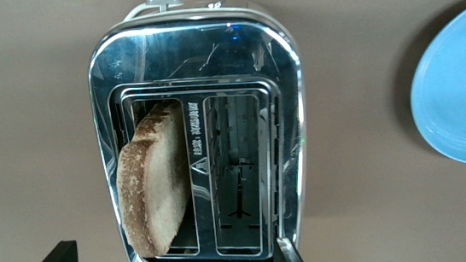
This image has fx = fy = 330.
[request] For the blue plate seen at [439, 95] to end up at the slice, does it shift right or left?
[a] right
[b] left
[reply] b
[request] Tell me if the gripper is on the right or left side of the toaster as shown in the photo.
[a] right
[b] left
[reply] b
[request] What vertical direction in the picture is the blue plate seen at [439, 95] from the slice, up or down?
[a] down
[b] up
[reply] b
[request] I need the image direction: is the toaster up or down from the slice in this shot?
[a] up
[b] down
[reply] a
